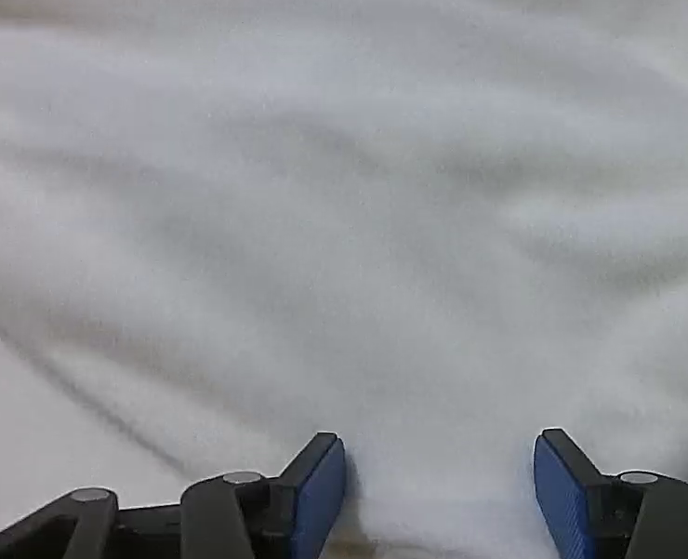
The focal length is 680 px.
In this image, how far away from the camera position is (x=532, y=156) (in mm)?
171

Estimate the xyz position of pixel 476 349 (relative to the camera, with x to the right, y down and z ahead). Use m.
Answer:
(0.029, 0.015, 0.150)

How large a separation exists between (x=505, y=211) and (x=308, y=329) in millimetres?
56

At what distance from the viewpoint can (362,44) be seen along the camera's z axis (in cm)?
22.2

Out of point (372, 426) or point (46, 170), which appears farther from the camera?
point (46, 170)

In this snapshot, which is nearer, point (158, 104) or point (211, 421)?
point (211, 421)

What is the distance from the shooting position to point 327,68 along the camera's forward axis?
21.8 centimetres

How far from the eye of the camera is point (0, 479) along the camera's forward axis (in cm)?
17.5

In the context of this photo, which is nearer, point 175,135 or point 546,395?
point 546,395

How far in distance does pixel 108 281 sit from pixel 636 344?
0.130 m

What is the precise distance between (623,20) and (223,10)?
14.6cm

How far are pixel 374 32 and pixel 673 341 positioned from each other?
0.142 metres

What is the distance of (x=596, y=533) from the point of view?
0.298 feet

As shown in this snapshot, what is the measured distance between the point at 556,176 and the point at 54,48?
0.580 feet

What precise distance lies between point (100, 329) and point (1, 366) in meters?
0.050

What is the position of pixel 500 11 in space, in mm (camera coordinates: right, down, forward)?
(51, -92, 221)

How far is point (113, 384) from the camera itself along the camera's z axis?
0.567 ft

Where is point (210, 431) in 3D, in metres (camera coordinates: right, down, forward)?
(-0.030, 0.034, 0.152)

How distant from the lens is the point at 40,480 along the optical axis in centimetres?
17.3

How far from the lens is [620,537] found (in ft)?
0.293

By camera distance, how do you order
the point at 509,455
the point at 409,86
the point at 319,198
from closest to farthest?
the point at 509,455, the point at 319,198, the point at 409,86

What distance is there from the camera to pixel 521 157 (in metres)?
0.171

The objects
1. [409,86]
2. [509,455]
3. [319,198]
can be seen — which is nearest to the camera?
[509,455]
